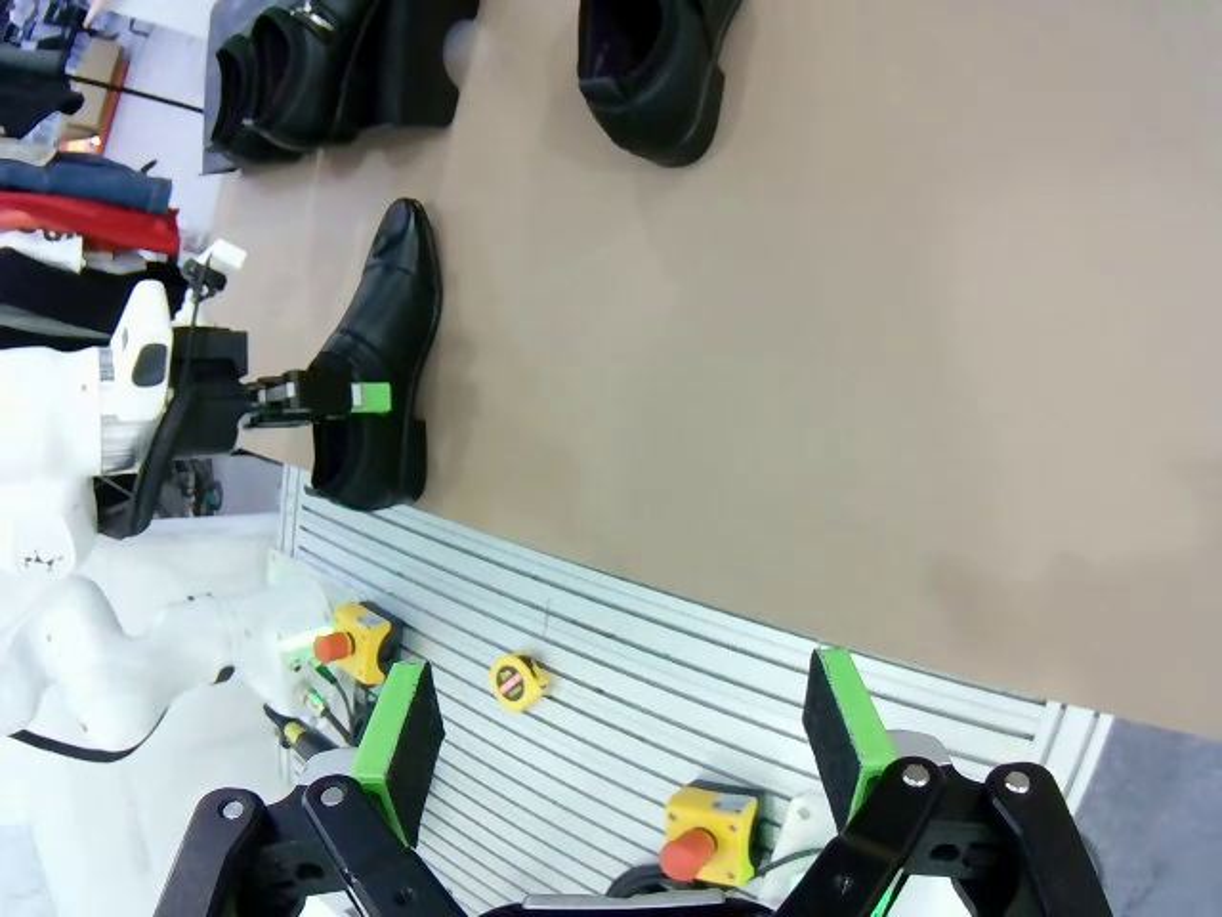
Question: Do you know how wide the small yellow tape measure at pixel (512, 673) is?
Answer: 6.2 centimetres.

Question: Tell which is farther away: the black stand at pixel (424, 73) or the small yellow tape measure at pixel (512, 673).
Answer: The small yellow tape measure.

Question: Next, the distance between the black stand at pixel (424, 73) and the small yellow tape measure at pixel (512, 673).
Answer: 59.4 centimetres.

